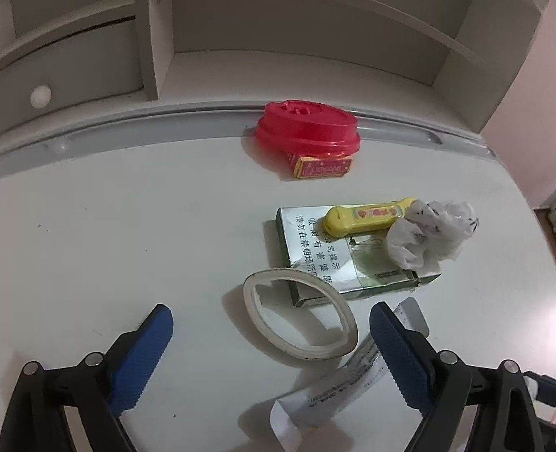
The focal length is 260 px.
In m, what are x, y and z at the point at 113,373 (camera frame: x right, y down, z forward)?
(-0.049, 0.044, 0.056)

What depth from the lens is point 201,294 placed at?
0.408ft

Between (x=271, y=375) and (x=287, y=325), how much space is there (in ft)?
0.086

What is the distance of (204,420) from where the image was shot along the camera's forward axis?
0.090 meters

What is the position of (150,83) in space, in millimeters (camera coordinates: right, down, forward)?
(-119, -138, 197)

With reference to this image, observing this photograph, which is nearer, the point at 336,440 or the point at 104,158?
the point at 336,440

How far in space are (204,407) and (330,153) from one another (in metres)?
0.173

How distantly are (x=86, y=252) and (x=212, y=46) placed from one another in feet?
1.046

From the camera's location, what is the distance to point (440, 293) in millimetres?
145

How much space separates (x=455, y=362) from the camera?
0.060 metres

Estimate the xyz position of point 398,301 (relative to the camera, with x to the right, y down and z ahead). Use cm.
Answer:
(7.2, 4.4, 13.6)

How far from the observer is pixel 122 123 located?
201 millimetres

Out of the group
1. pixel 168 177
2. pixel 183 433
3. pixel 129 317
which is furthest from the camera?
pixel 168 177

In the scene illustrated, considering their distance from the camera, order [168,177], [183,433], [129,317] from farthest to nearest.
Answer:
[168,177]
[129,317]
[183,433]

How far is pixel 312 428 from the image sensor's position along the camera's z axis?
9.0cm

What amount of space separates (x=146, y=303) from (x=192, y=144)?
0.437ft

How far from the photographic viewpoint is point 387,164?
0.214m

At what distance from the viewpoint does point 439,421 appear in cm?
4.0

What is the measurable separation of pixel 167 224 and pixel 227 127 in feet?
0.363

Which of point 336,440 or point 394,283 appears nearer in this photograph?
point 336,440

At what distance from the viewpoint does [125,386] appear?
0.059 m

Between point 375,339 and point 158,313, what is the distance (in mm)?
95

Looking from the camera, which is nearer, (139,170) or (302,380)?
(302,380)
